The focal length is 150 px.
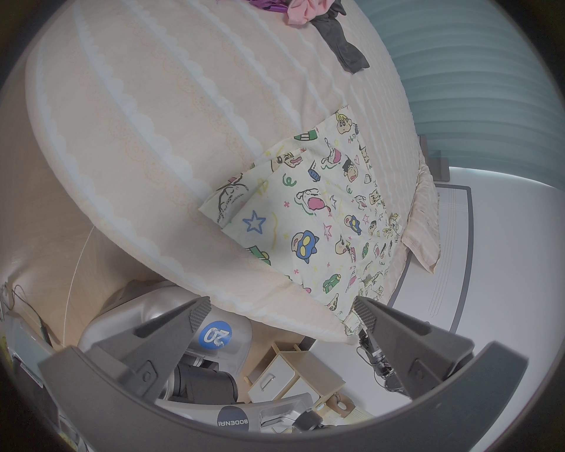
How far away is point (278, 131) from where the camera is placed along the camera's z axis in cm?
17.3

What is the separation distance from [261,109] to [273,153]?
5.8 cm

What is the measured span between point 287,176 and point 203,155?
97 millimetres

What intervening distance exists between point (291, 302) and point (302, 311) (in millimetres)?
44

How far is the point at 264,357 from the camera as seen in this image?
0.828 metres

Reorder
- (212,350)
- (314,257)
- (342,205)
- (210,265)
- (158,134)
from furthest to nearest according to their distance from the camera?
(212,350) > (342,205) > (314,257) > (210,265) > (158,134)

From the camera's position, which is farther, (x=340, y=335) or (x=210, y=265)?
(x=340, y=335)

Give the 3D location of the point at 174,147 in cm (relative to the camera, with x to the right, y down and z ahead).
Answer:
(-9.8, -7.2, 11.2)

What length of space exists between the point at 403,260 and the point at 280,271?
95.0 centimetres

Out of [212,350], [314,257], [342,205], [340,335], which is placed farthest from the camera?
[340,335]

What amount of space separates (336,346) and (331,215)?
3.502 ft

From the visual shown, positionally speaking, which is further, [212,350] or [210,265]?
[212,350]

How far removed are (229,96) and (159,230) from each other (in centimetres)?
15.6

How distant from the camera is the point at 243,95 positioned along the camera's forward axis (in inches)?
5.44

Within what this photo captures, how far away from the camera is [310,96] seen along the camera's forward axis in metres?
0.191

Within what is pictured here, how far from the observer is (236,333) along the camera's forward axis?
391 mm

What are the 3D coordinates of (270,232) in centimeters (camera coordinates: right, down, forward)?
(-1.2, 0.7, 17.2)

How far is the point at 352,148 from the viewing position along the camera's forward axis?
26.6 cm

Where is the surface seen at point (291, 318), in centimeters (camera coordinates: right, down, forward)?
(1.7, 16.4, 24.7)

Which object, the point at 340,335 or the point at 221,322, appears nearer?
the point at 221,322

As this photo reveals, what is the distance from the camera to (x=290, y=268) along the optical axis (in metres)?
0.199

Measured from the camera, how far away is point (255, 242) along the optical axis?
0.538 ft

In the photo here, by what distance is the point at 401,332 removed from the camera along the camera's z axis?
0.045 meters
